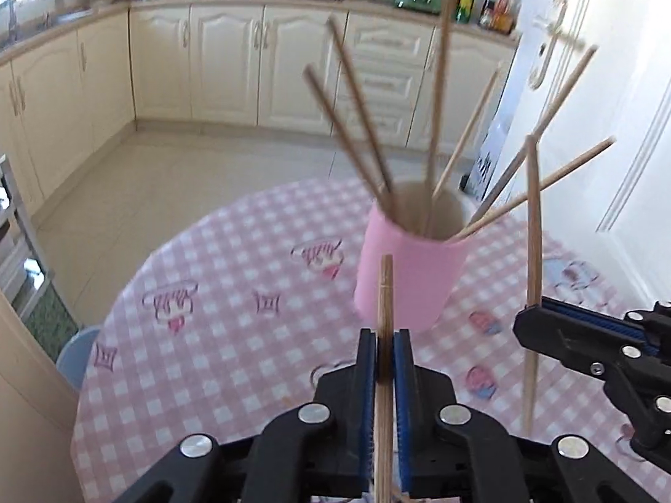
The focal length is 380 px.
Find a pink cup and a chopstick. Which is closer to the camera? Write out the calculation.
Pink cup: pixel (428, 267), depth ≈ 26.1 cm
Chopstick: pixel (530, 392), depth ≈ 16.7 cm
Depths: 16.7 < 26.1
Answer: chopstick
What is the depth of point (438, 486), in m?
0.063
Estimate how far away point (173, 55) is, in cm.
157.0
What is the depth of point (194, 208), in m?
1.416
